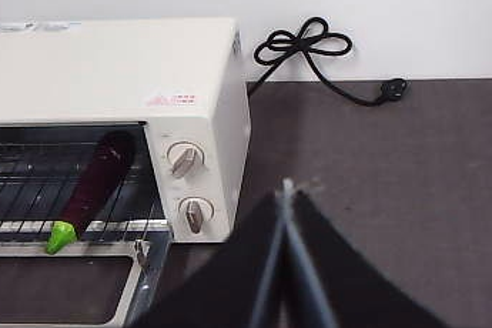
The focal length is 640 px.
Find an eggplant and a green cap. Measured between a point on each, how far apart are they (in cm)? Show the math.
Eggplant: at (109, 166), depth ≈ 70.1 cm
Green cap: at (64, 233), depth ≈ 64.3 cm
Offset in the image plane ≈ 6.5 cm
Depth offset = 70.1 - 64.3 = 5.8 cm
Distance = √(offset in the image plane² + depth offset²) = √(6.5² + 5.8²) = 8.7 cm
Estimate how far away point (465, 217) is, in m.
0.778
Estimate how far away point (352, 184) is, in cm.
83.3
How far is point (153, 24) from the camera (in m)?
0.784
